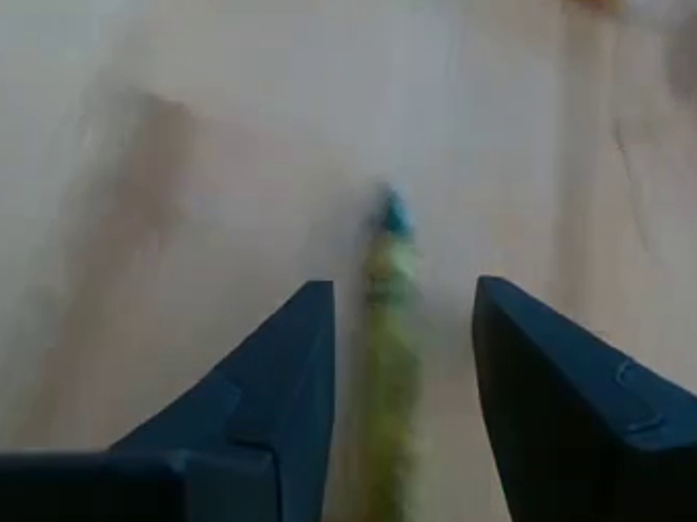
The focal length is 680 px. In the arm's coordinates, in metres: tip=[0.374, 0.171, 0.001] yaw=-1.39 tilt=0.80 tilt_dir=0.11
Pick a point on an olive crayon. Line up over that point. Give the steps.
Olive crayon: at (385, 360)
Going straight down, the gripper lands at: (396, 313)
Gap right in the image ~ -0.002 m
Gap up in the image ~ -0.008 m
Image right, in the arm's axes = (cos(yaw), sin(yaw)) = (cos(-1.39), sin(-1.39)) = (0.180, -0.984)
Image up, in the arm's axes = (-sin(yaw), cos(yaw)) = (0.984, 0.180)
Move = gap right * image right + gap up * image up = -0.002 * (0.180, -0.984) + (-0.008) * (0.984, 0.180) = (-0.008, 0.001) m
Target = tip + move = (0.374, 0.171) + (-0.008, 0.001) = (0.366, 0.172) m
Distance to move = sqrt((-0.008)**2 + 0.001**2) = 0.008 m
Lined up before moving (within 0.02 m)? 0.008 < 0.02, so yes
